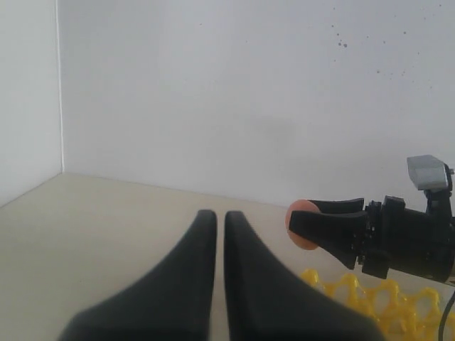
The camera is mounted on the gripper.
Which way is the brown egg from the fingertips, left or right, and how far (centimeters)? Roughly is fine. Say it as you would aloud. Right eight centimetres
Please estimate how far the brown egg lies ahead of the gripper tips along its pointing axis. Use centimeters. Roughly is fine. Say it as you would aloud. Twenty-one centimetres
